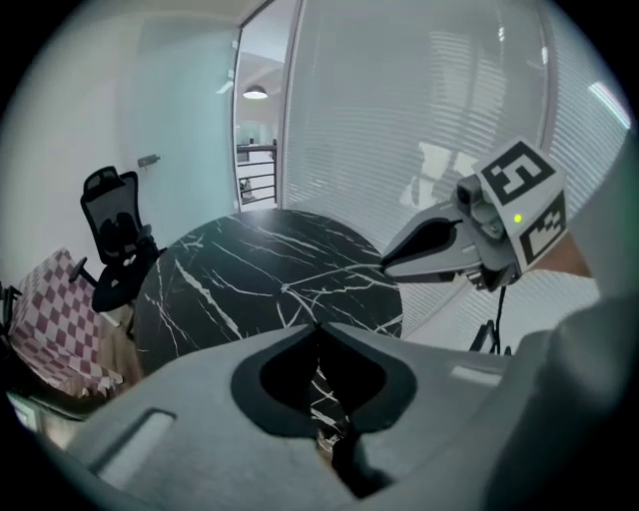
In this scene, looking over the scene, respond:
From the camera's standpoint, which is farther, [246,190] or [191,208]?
[246,190]

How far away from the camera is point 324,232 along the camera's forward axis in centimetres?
62.7

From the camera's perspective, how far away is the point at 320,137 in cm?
62.2

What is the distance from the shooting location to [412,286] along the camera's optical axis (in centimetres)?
59.2

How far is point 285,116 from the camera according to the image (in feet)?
2.214

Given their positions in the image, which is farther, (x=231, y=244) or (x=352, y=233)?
(x=352, y=233)

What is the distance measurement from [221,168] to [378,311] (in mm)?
1831

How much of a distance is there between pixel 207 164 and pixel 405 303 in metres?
1.965

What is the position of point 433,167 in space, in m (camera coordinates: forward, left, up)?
(0.404, -0.391, 0.293)

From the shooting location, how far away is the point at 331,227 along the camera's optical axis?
66.8 cm

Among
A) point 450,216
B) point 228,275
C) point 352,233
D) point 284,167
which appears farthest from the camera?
point 284,167

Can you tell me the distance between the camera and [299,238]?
1.860ft

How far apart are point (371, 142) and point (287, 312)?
66.2 cm

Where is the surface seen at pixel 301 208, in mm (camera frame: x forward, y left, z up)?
(913, 117, 276)

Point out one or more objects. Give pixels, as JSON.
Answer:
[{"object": "checked cloth", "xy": [56, 313]}, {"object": "black chair", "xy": [115, 235]}]

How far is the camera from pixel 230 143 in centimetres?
122.5

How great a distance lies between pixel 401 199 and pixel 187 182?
1.755m

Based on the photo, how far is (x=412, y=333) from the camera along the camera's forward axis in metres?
0.674
